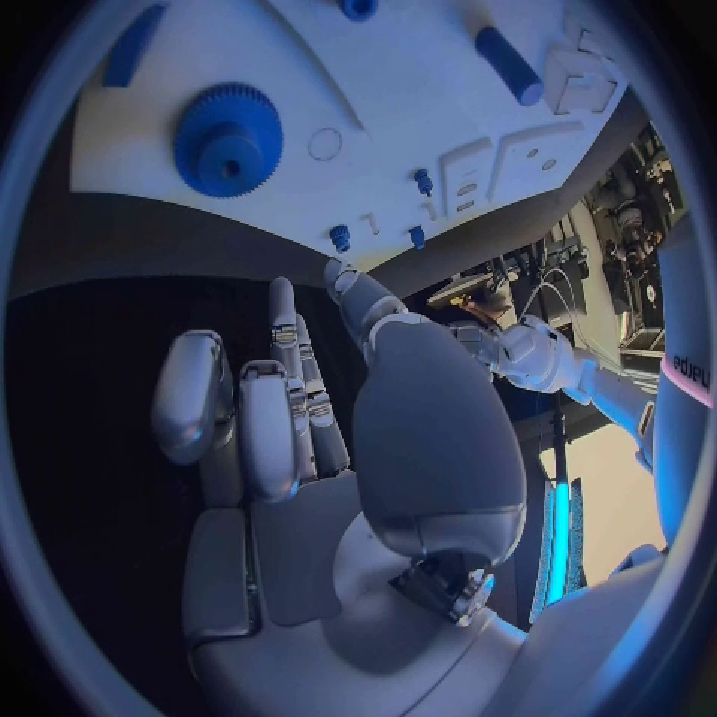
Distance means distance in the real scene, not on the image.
Between the spot at (475, 185) and the spot at (241, 226), the distance is 247 millimetres.
From the viewpoint of this photo, the spot at (257, 275) is 238 millimetres away.
The camera is separated from the spot at (241, 226) by 146 millimetres.
From the spot at (257, 275) to the spot at (366, 179) it is 168 millimetres.
The camera is separated from the spot at (366, 179) by 149 millimetres.
Ranking the spot at (413, 184) and the spot at (360, 241) by depth, the farther comes out as the spot at (360, 241).
